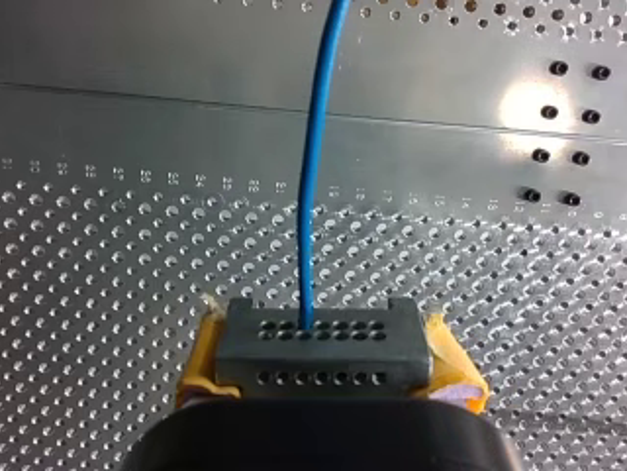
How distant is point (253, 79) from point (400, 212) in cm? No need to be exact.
14 cm
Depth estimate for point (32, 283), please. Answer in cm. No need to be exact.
46 cm
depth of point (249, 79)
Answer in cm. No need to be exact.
42 cm
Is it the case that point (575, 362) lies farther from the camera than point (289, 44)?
yes
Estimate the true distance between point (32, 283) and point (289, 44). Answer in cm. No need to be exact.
27 cm
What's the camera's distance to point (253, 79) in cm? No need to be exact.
42 cm
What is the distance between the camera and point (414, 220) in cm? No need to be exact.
45 cm
